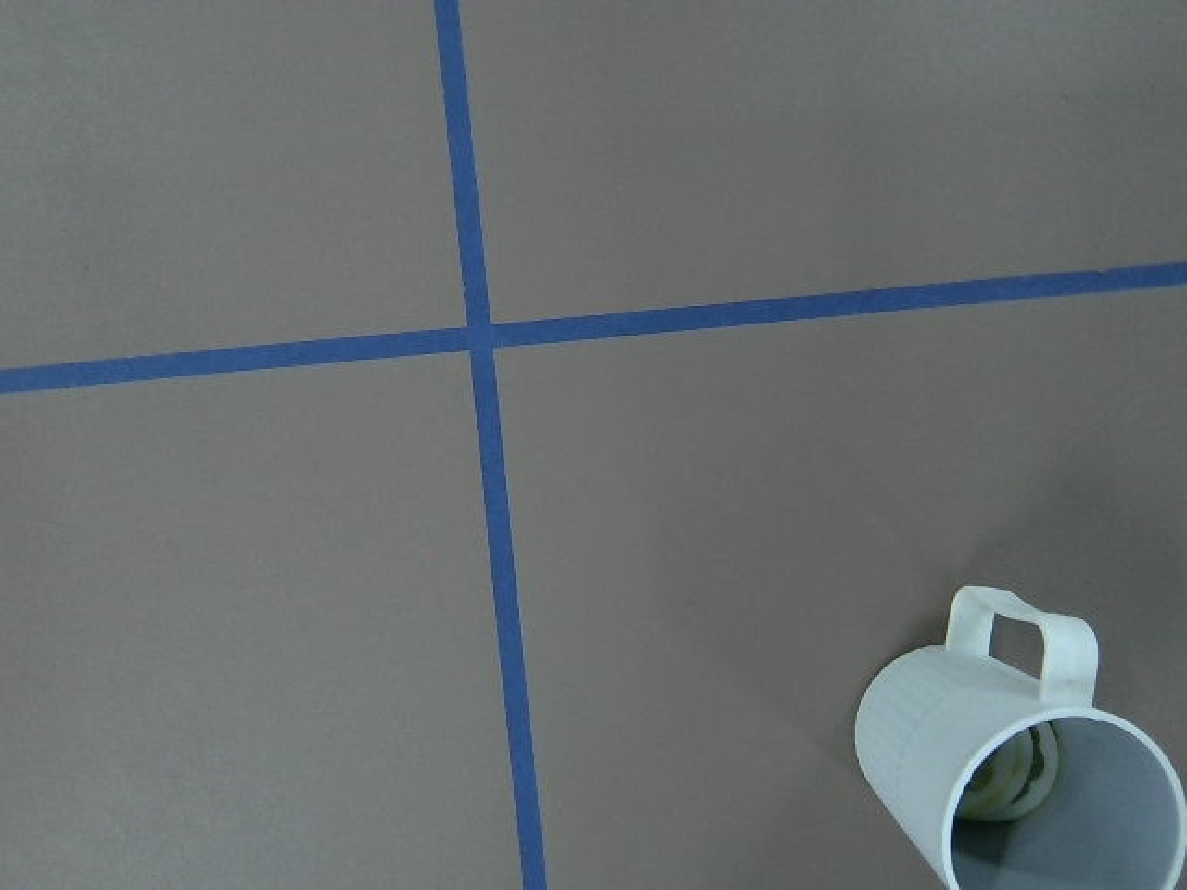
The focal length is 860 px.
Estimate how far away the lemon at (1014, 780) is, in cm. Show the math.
Physical size ≈ 4.6 cm
Edge pixels: (975, 820), (1056, 739)
Apparent size = √((1056 − 975)² + (820 − 739)²) = 115 px
Depth = focal length × physical size ÷ apparent size = 860 × 4.6 ÷ 115 = 34.4 cm
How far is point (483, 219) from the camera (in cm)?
35.8
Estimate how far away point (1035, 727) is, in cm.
34.2
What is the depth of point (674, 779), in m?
0.366
